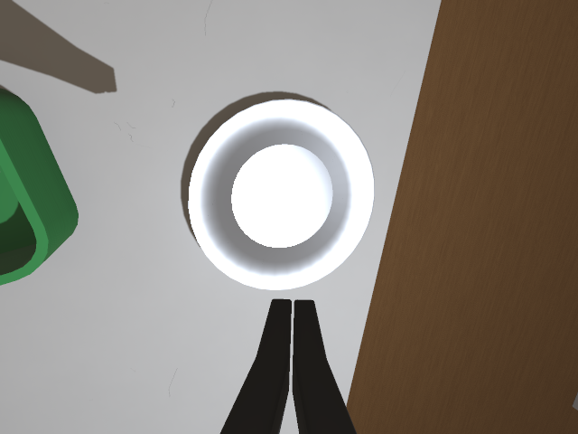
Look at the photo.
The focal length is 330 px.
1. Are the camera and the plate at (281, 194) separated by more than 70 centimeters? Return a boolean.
false
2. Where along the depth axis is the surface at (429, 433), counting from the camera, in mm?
1941 millimeters
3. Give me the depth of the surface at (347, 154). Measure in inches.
13.7 inches
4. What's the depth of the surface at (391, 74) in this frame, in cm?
35.5 centimeters
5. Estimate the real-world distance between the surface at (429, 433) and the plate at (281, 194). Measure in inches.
86.9 inches
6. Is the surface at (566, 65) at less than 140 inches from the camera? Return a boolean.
true
